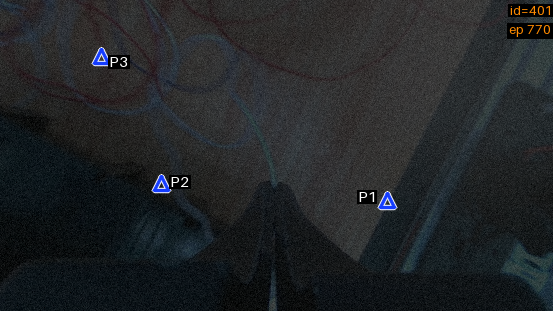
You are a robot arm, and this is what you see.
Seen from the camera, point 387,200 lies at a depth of 33.8 centimetres.
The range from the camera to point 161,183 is 32.0 centimetres.
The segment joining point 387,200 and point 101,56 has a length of 27.8 centimetres.
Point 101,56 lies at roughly 31.2 centimetres from the camera.
